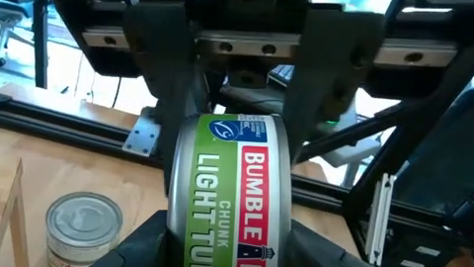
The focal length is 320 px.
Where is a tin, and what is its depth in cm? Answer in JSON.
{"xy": [230, 179], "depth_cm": 8.8}
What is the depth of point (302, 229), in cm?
8.9
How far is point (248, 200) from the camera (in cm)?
8.6
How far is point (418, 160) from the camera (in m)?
0.830
